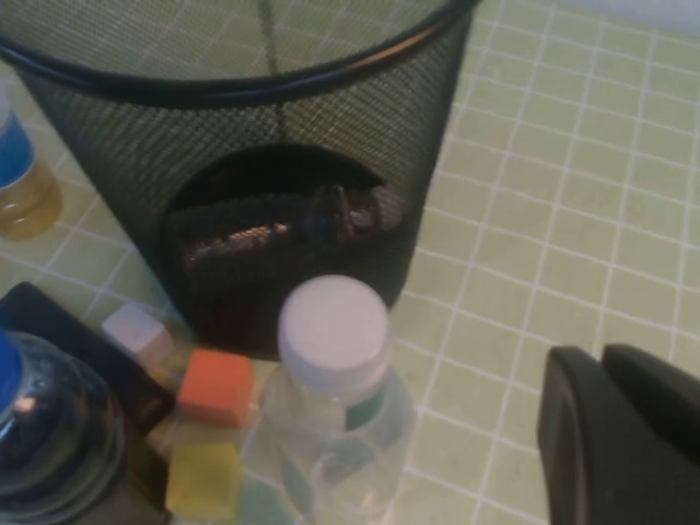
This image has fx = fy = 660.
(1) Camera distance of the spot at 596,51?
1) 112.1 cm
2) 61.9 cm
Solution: 2
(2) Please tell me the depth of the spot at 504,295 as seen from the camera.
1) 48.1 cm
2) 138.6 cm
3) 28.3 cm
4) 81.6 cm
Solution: 1
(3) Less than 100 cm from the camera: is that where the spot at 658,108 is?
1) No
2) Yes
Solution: 2
